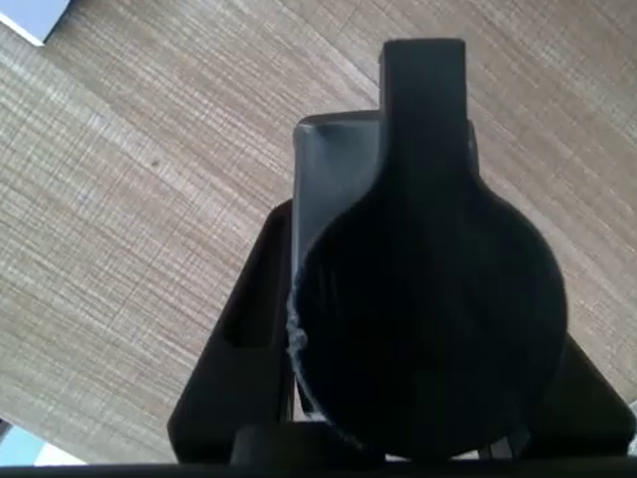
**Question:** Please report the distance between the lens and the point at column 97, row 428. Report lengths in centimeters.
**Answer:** Approximately 19.0 centimeters.

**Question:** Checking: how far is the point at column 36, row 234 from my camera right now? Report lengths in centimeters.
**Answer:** Approximately 17.6 centimeters.

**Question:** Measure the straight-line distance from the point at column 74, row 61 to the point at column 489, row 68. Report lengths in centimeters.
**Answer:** Approximately 16.5 centimeters.

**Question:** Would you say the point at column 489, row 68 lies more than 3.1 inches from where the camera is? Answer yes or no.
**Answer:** Yes.

